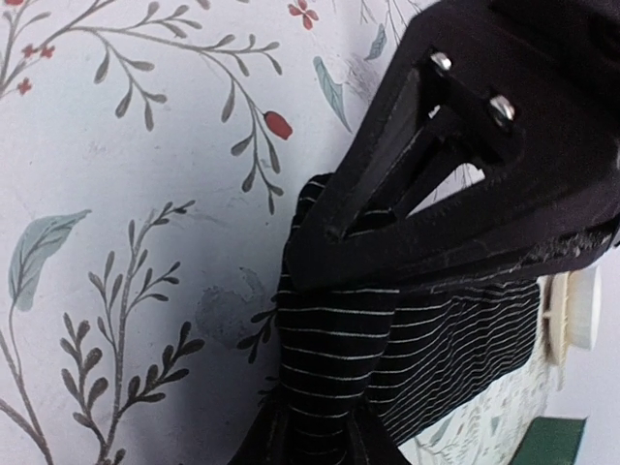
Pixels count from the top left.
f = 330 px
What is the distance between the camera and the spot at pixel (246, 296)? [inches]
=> 3.6 in
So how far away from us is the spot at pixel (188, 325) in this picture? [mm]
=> 80 mm
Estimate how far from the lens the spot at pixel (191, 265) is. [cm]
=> 8.2 cm
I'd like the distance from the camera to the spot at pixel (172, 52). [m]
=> 0.079 m
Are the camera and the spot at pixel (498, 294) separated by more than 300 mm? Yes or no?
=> no
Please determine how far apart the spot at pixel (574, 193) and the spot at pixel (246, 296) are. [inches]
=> 3.3 in
